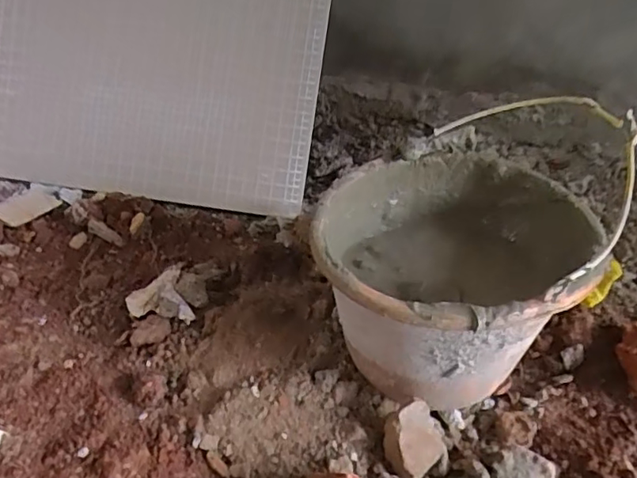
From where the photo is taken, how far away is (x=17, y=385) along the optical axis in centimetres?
63.6

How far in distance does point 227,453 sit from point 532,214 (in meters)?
0.420

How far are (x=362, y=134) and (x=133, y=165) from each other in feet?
1.477

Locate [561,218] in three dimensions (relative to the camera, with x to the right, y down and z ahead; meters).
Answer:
(0.255, -0.022, 0.604)

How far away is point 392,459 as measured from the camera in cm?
56.9

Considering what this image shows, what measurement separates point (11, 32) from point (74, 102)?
0.525 feet

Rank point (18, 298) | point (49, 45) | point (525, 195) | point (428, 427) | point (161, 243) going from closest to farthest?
point (428, 427)
point (525, 195)
point (18, 298)
point (161, 243)
point (49, 45)

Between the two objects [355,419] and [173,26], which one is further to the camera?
[173,26]

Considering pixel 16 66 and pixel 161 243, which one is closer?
pixel 161 243

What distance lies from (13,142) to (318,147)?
563mm

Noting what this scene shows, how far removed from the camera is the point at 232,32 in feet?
3.033

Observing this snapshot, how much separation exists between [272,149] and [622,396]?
61.3 centimetres

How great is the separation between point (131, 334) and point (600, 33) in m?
0.820

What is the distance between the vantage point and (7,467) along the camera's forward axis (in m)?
0.541

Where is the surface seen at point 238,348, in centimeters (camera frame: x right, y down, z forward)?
(-9.5, 13.0, 66.6)

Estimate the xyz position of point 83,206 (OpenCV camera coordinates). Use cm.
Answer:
(-37.0, -5.0, 87.7)

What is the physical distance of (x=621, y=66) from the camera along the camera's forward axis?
0.974 metres

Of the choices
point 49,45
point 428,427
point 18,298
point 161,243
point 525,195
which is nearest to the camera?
point 428,427

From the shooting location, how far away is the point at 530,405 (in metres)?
0.644

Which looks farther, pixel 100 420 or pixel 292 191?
pixel 292 191

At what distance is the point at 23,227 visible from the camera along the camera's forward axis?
86.3cm

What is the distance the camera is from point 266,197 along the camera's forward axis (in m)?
0.978

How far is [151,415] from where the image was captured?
0.610 metres
